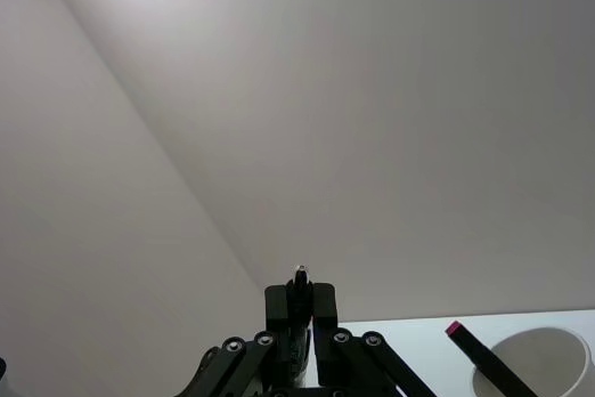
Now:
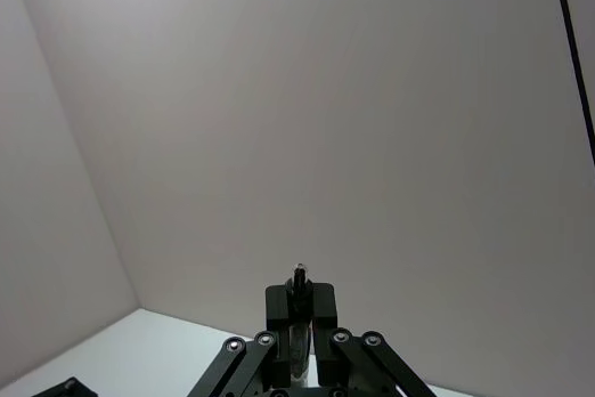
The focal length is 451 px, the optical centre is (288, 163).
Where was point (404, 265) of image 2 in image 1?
[523, 194]
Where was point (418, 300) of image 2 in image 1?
[550, 225]
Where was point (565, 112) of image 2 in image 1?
out of view
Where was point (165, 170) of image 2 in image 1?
[272, 186]
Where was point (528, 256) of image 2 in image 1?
out of view
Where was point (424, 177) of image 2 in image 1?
[515, 100]
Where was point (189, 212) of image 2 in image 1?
[304, 217]
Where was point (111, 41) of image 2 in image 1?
[195, 89]
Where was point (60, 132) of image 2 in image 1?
[175, 183]
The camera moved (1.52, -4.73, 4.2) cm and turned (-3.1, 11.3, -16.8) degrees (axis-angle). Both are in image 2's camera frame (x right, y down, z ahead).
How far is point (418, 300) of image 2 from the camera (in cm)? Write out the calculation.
Same point in image 1: (550, 225)
Lens distortion: small
Without the rotation = (550, 225) rotated by (3.1, -11.3, 16.8) degrees = (419, 251)
Shift in y = 251 - 300 = -49 px
Pixels from centre = 251 - 163 = 88 px
Depth = (focal length * move down - pixels from centre * move ahead) / shift = (451 * (-4.73) - 88 * 4.2) / (-49) = (-2133.23 - 369.6) / (-49) = -2502.83 / (-49) = 51.1 cm
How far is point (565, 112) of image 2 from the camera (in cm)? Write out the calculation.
Same point in image 1: out of view, so can't triangulate
Depth by eye: about 34.5 cm
